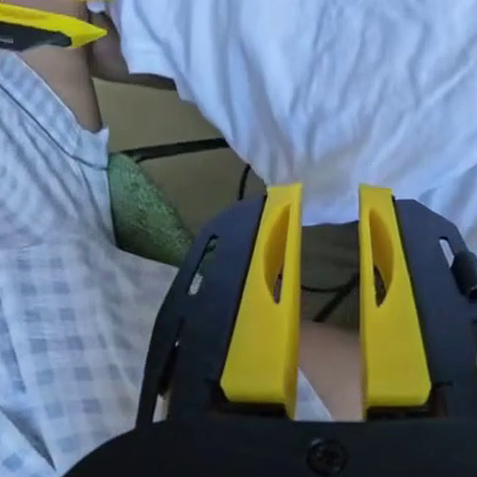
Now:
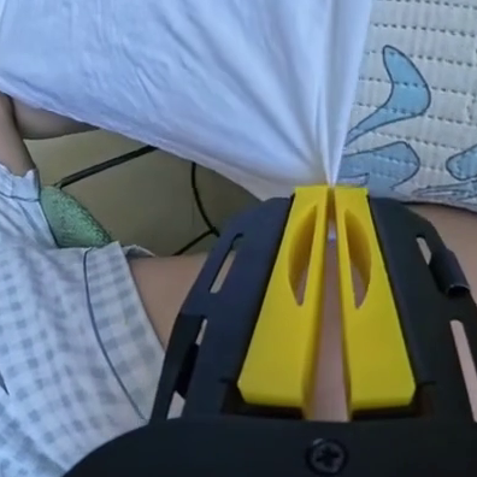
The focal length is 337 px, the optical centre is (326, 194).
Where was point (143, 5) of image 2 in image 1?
[449, 31]
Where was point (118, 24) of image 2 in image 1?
[386, 29]
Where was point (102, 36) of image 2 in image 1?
[345, 29]
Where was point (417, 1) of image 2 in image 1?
out of view
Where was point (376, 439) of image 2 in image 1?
on the gripper
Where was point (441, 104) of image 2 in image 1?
out of view
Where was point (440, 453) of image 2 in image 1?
on the gripper
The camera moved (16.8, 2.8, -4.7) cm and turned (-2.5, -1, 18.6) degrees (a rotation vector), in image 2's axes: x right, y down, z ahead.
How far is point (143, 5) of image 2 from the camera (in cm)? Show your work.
In image 1: (449, 31)
Lens distortion: too large to triangulate
Depth ≈ 20.2 cm
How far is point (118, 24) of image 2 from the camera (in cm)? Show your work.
In image 1: (386, 29)
Lens distortion: too large to triangulate
Depth ≈ 21.7 cm
